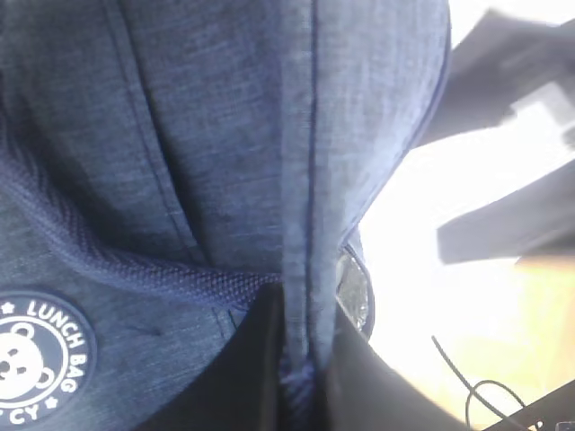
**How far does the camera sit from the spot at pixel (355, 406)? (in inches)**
2.6 in

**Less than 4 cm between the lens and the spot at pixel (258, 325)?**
no

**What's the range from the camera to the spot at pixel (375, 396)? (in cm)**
6.9 cm

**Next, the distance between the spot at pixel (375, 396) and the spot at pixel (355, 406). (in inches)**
0.2 in

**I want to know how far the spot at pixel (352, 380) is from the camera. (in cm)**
7.4 cm

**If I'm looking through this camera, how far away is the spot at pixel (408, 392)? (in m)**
0.071 m

